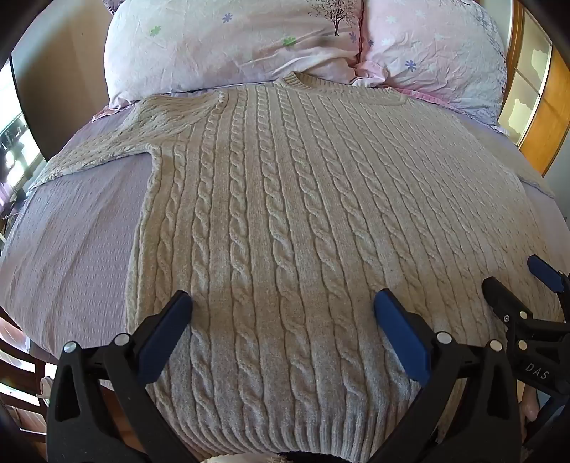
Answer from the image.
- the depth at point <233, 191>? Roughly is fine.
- 151 millimeters
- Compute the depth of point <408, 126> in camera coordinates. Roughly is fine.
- 226 millimeters
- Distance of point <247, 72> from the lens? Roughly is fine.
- 292 millimeters
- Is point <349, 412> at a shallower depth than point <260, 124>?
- Yep
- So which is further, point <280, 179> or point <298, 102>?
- Point <298, 102>
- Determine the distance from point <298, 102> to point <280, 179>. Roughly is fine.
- 158 millimeters
